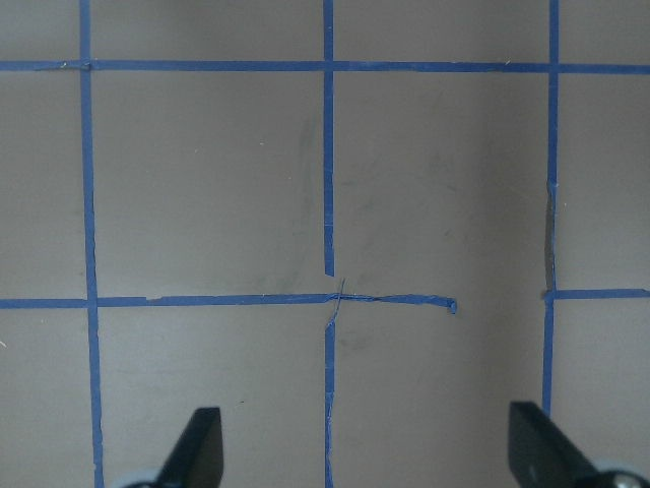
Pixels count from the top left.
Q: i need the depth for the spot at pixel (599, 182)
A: approx. 49.9 cm
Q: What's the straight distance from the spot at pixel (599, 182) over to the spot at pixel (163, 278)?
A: approx. 46.9 cm
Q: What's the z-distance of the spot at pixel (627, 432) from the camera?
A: approx. 52.3 cm
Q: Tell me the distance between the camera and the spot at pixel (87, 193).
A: approx. 47.5 cm
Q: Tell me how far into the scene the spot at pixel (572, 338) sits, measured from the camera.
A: approx. 51.2 cm
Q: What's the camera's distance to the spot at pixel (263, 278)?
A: approx. 49.1 cm
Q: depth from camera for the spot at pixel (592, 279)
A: approx. 50.7 cm
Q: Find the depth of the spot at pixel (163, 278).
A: approx. 48.6 cm
